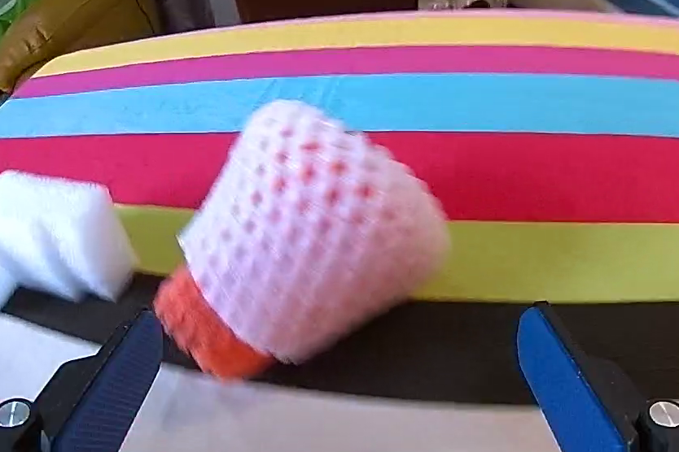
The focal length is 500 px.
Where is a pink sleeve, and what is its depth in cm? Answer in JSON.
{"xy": [313, 237], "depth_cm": 13.7}
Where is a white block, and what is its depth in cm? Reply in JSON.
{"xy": [45, 245], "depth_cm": 17.9}
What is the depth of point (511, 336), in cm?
16.4
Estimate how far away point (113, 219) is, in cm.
19.7
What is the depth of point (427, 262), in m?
0.158
